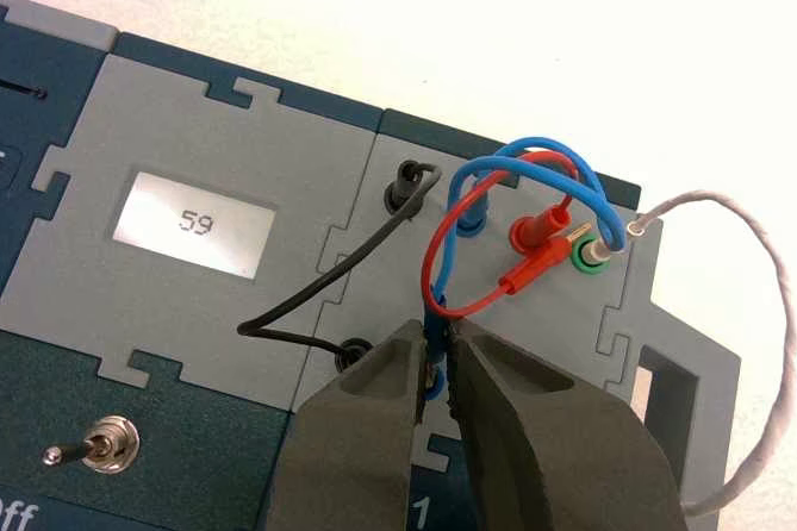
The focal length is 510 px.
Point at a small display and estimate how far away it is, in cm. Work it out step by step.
Position in the image: (184, 223)
Opposite edges: (124, 205), (265, 246)
Span in pixels = √((265 - 124)² + (246 - 205)²) = 147 px
Actual span ≈ 5.0 cm
Depth = focal length · actual span / span in pixels = 510 · 5.0 / 147 = 17.3 cm
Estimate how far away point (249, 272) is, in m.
0.172
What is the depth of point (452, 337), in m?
0.127
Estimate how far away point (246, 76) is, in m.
0.185
